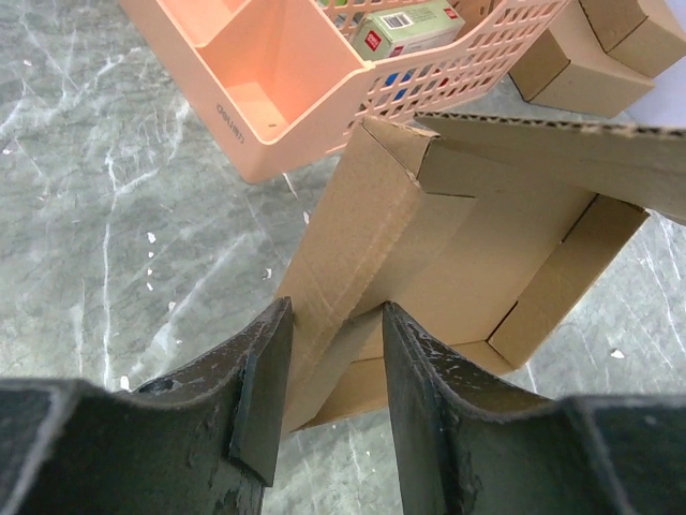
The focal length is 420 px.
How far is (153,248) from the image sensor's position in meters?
0.240

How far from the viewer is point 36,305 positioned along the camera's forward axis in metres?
0.204

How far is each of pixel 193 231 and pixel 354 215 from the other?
0.503ft

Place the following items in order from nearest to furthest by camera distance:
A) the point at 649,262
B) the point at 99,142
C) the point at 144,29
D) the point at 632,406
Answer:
the point at 632,406
the point at 99,142
the point at 144,29
the point at 649,262

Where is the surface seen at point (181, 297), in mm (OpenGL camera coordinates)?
(-90, -21, -234)

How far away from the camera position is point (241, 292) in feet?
0.821

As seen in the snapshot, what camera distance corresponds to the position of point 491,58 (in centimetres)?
38.0

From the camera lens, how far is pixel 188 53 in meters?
0.267

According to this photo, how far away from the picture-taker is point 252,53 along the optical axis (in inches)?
11.81

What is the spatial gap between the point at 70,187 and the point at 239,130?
0.335ft

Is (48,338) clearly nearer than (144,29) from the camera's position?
Yes

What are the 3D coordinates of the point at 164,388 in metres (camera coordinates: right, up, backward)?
(-0.031, -0.023, -0.073)

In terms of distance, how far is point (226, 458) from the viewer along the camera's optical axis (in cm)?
7.8

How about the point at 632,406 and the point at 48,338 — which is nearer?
the point at 632,406

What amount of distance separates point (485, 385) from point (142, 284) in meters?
0.203

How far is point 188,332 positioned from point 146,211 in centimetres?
7.8

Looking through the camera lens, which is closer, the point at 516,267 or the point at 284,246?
the point at 516,267

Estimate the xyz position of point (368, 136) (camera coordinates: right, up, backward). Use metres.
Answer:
(0.008, 0.038, -0.129)

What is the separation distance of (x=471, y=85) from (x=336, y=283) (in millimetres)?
346

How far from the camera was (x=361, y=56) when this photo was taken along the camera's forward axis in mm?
352

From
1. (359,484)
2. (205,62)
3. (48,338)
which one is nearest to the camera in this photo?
(48,338)

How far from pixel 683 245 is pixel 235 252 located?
0.542 meters

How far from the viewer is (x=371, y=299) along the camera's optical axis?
142 millimetres
